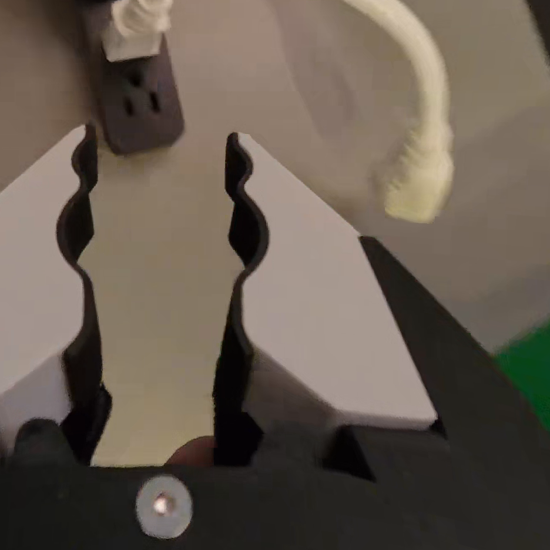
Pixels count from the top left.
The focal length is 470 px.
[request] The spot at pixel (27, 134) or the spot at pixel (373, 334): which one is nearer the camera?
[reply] the spot at pixel (373, 334)
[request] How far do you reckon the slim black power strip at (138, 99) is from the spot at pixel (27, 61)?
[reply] roughly 6.4 centimeters
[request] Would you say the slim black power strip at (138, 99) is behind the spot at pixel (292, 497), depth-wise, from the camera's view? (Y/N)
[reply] Y
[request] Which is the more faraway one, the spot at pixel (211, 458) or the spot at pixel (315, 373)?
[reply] the spot at pixel (211, 458)
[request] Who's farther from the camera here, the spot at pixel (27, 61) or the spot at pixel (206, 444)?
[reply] the spot at pixel (206, 444)
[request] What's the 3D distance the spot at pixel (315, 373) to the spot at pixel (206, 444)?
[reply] roughly 21.0 centimeters
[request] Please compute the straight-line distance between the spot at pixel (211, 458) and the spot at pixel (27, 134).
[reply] roughly 19.2 centimeters
